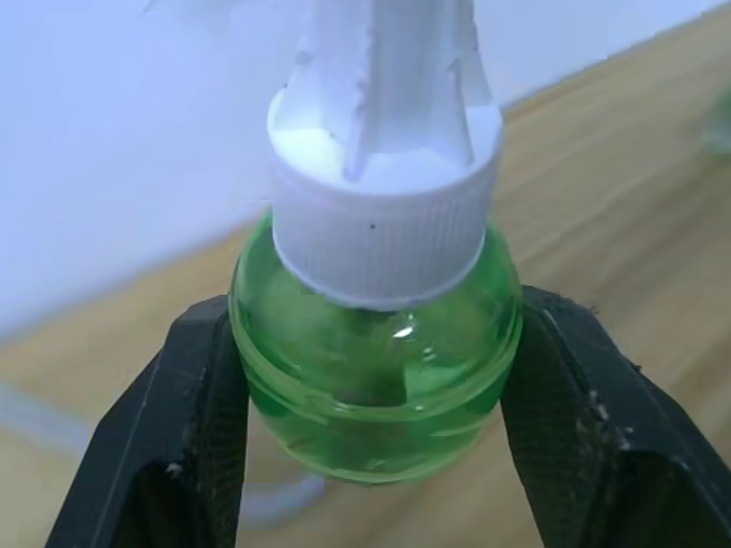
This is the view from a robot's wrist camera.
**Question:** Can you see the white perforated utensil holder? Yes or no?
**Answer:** no

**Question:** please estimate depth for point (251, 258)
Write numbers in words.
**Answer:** eight centimetres

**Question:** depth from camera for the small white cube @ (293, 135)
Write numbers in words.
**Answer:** not visible

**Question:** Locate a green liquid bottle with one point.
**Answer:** (372, 336)

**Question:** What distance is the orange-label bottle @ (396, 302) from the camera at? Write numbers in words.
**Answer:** orange-label bottle not visible

